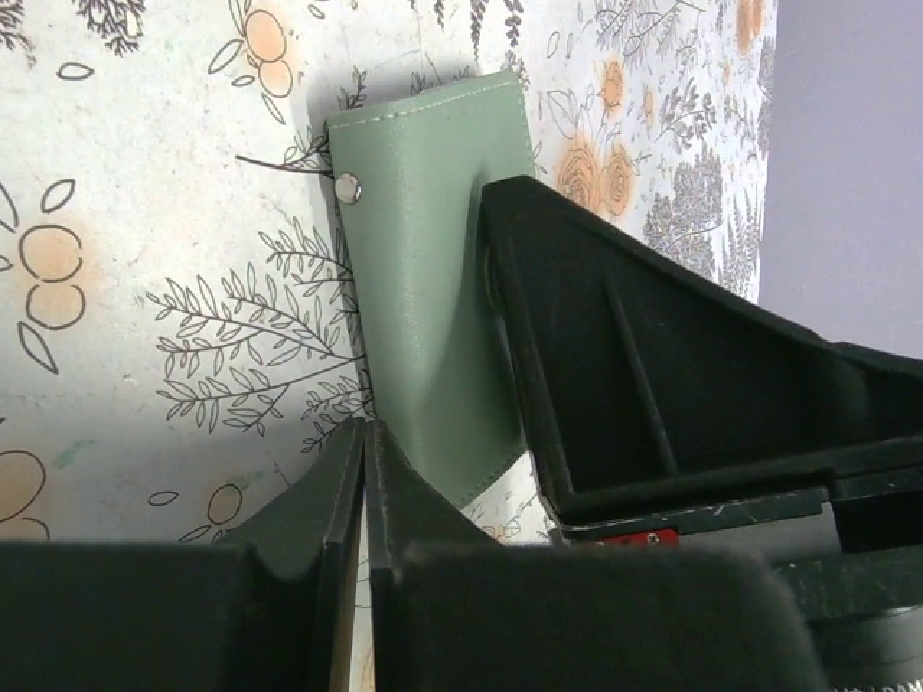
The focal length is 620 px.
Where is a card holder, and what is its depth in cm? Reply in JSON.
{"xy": [427, 144], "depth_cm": 14.0}
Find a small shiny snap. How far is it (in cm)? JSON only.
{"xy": [346, 188], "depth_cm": 13.4}
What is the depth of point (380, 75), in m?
0.148
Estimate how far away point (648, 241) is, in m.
0.303
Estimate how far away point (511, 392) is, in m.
0.178
